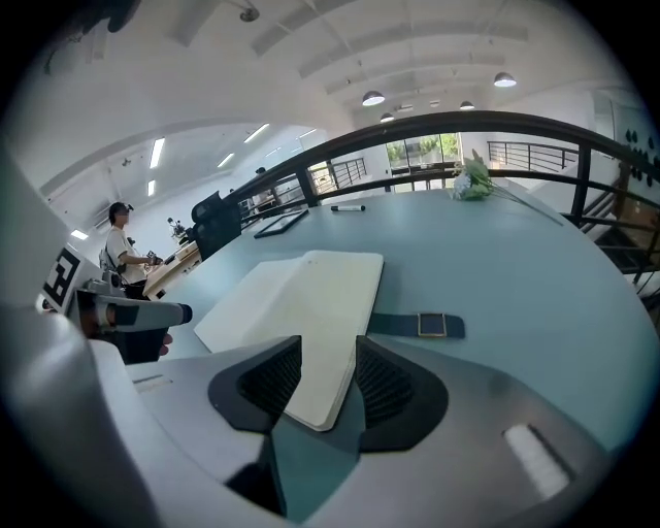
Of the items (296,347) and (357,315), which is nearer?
(296,347)

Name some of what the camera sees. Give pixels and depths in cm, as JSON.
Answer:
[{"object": "notebook", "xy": [308, 300], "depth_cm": 18.3}, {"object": "pen", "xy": [349, 207], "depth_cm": 47.5}]

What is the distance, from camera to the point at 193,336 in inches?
7.85

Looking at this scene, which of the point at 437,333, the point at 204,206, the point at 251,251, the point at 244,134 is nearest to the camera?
the point at 437,333

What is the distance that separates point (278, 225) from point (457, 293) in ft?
1.886

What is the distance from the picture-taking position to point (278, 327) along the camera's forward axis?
0.163m

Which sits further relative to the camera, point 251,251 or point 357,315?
point 251,251

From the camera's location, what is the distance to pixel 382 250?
248 mm

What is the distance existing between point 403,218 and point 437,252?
149 millimetres

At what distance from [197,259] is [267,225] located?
91.2 cm

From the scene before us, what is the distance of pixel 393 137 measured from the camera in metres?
0.475

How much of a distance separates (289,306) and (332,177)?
15.762 ft

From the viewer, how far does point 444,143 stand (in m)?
3.745

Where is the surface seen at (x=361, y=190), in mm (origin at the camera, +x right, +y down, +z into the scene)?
(149, -322, 675)

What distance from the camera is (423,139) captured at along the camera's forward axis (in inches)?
157.27

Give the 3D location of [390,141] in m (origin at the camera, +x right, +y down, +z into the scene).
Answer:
(0.236, -0.457, 0.494)

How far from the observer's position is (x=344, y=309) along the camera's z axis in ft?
0.521

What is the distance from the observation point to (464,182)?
272mm
